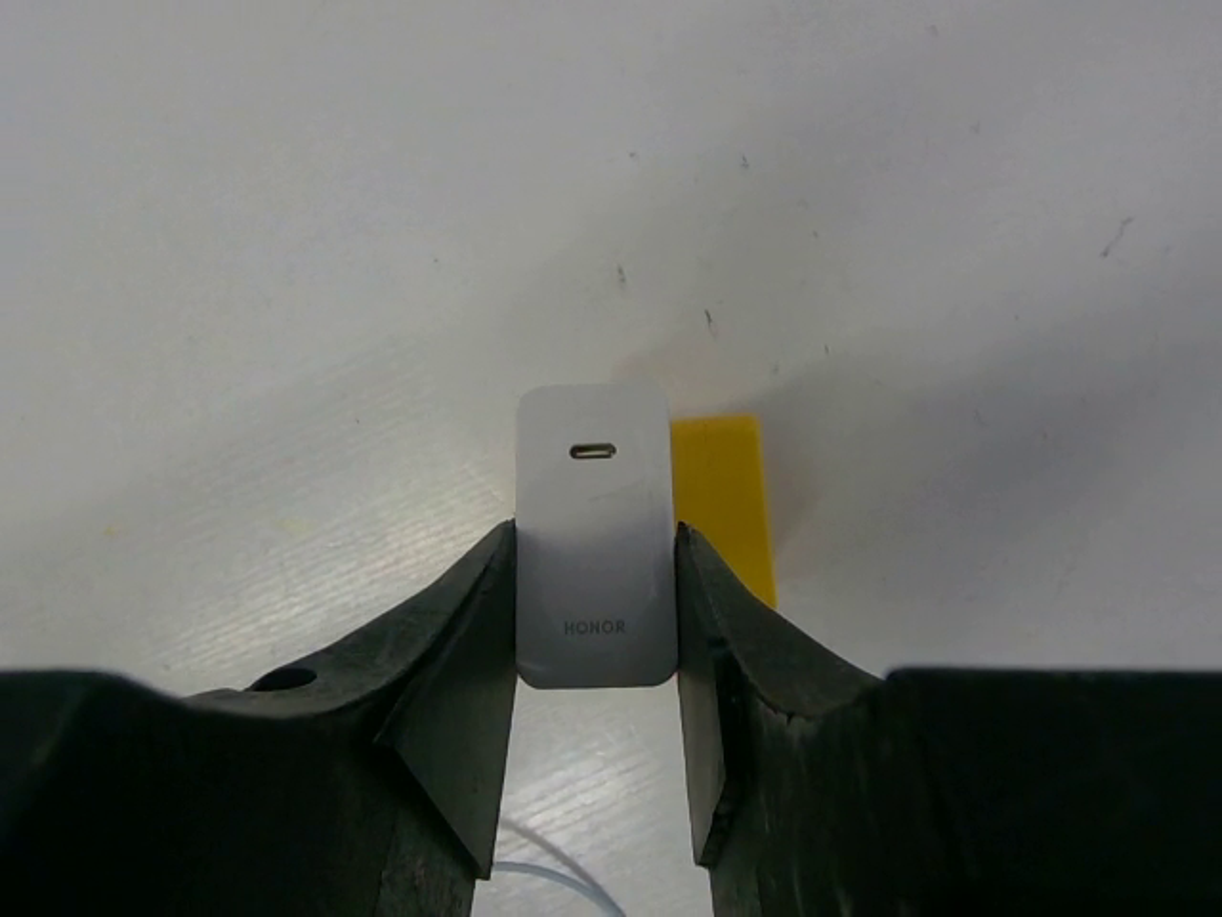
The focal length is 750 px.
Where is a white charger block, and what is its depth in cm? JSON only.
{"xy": [596, 505], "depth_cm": 13.5}
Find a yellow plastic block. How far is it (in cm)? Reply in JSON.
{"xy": [715, 449], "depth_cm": 21.2}
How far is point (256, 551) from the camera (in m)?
0.276
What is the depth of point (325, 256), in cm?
28.0
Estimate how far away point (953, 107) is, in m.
0.274
